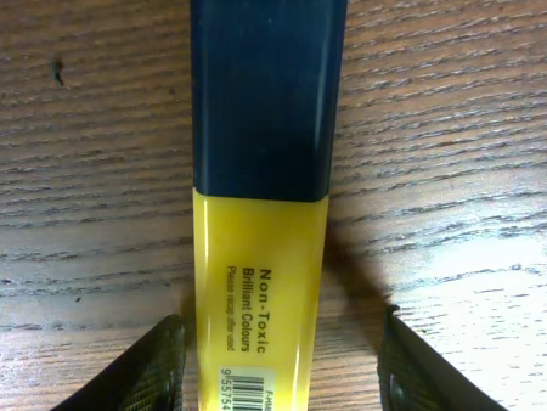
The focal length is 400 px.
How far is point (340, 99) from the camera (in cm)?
8.0
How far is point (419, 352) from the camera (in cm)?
7.4
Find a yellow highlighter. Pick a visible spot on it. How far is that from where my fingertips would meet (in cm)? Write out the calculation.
Where the fingertips would meet: pixel (281, 335), depth: about 9.5 cm
Yellow highlighter: pixel (268, 28), depth: about 5.9 cm
Ahead = object depth - fingertip depth = 5.9 - 9.5 = -3.6 cm
Right of the fingertips: about -0.2 cm
Down from the fingertips: about -5.9 cm
Distance = sqrt(ahead^2 + right^2 + down^2) = sqrt((-3.6)^2 + (-0.2)^2 + (-5.9)^2) = 6.9 cm
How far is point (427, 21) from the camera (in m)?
0.07
